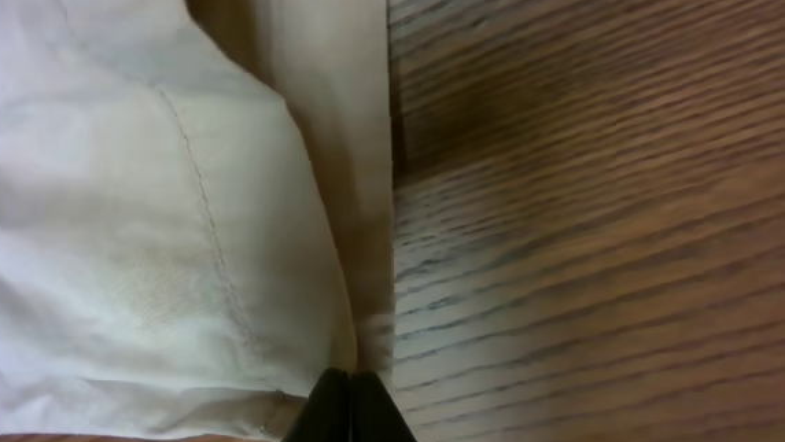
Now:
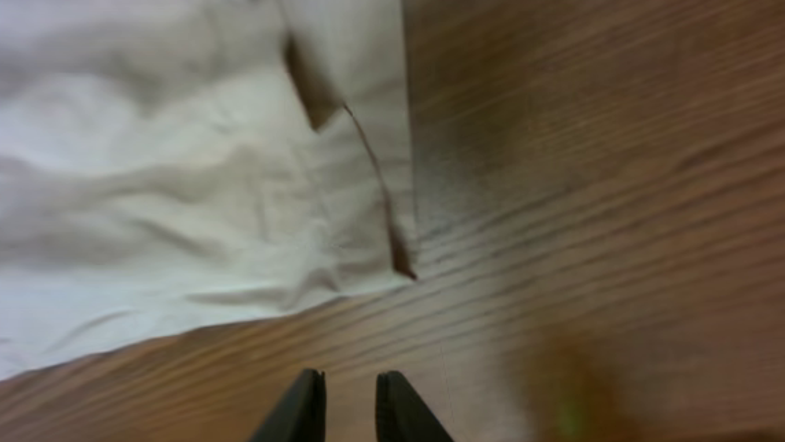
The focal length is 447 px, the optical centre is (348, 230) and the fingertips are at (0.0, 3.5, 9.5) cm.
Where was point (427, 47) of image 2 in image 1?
out of view
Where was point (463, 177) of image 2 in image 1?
[475, 182]
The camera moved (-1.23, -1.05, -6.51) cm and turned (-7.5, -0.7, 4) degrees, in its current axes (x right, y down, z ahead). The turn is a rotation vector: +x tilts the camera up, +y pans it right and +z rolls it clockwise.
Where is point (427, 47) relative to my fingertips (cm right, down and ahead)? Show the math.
Same point in image 1: out of view, so can't triangulate
Depth ≈ 16.3 cm
Right of the camera = (x − centre x) × depth ÷ focal length = (427 − 348) × 16.3 ÷ 447 = 2.9 cm
Down from the camera = (y − centre y) × depth ÷ focal length = (47 − 230) × 16.3 ÷ 447 = -6.7 cm
Offset = (right, down, depth) − fingertips = (2.9, -6.7, 16.3) − (0.0, 3.5, 9.5) = (2.9, -10.2, 6.8) cm
Between the fingers? no
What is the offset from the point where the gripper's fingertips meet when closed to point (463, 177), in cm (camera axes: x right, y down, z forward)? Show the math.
Same point in image 1: (475, 182)
Lens distortion: small
With the camera's turn undone = (475, 182) rotated by (7.5, 0.7, -4) degrees = (478, 112)
Parallax in y = 112 − 177 = -65 px
Pixels from centre = 112 − 230 = -118 px
Depth = (focal length × move down − pixels from centre × move ahead) ÷ parallax = (447 × (-1.05) − (-118) × (-6.51)) ÷ (-65) = (-469.35 − 768.18) ÷ (-65) = -1237.53 ÷ (-65) = 19.0 cm
Right of the camera = (x − centre x) × depth ÷ focal length = (463 − 348) × 19.0 ÷ 447 = 4.9 cm
Down from the camera = (y − centre y) × depth ÷ focal length = (177 − 230) × 19.0 ÷ 447 = -2.3 cm
Offset = (right, down, depth) − fingertips = (4.9, -2.3, 19.0) − (0.0, 3.5, 9.5) = (4.9, -5.8, 9.5) cm
Between the fingers? no
